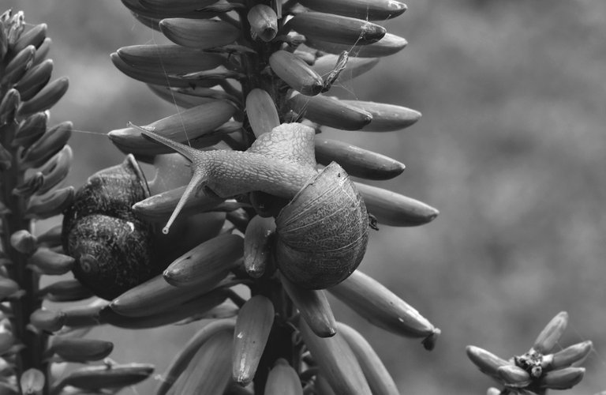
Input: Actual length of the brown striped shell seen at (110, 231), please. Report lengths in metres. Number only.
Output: 0.032
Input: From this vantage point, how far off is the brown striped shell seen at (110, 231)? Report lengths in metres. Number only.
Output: 0.340
